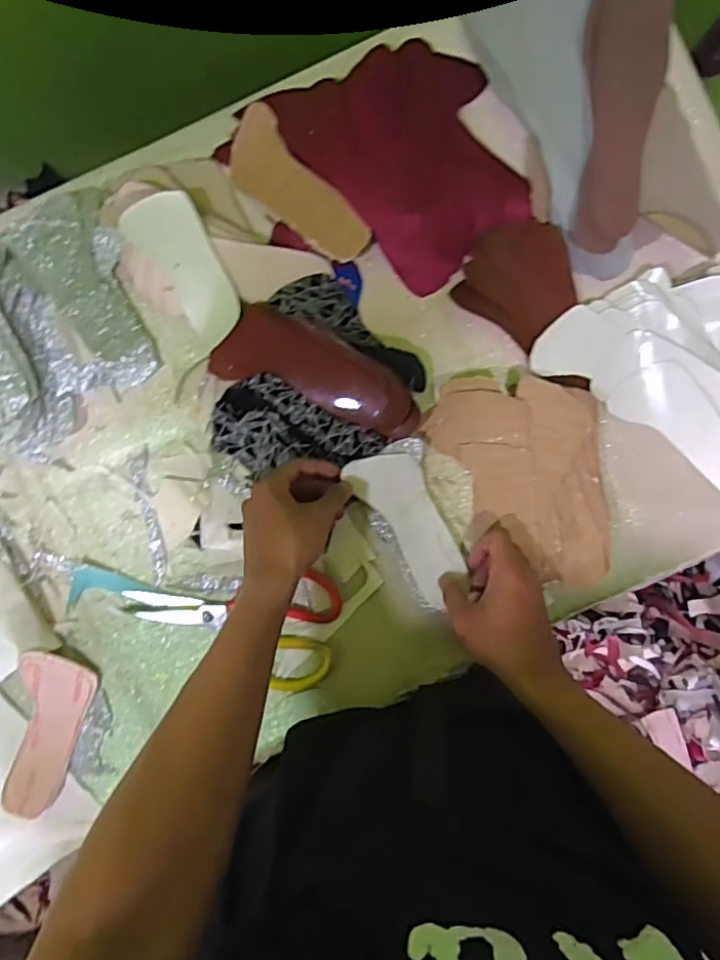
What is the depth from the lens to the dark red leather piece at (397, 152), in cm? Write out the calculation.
Edge pixels: (272, 93), (433, 293)
Real size across the line of sight ≈ 24.7 cm
Size in pixels = √((433 - 272)² + (293 - 93)²) = 257 px
Focal length ≈ 600 px
Depth = focal length · real size / size in pixels = 600 · 24.7 / 257 = 57.7 cm
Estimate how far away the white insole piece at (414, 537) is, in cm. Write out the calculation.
Edge pixels: (348, 464), (443, 611)
Real size across the line of sight ≈ 17.0 cm
Size in pixels = √((443 - 348)² + (611 - 464)²) = 175 px
Depth = focal length · real size / size in pixels = 600 · 17.0 / 175 = 58.3 cm
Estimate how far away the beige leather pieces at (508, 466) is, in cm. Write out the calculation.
Edge pixels: (544, 378), (544, 584)
Real size across the line of sight ≈ 19.9 cm
Size in pixels = 584 - 378 = 206 px
Depth = focal length · real size / size in pixels = 600 · 19.9 / 206 = 58.0 cm
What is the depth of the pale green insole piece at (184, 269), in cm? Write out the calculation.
Edge pixels: (141, 200), (234, 327)
Real size across the line of sight ≈ 15.1 cm
Size in pixels = √((234 - 141)² + (327 - 200)²) = 157 px
Depth = focal length · real size / size in pixels = 600 · 15.1 / 157 = 57.7 cm
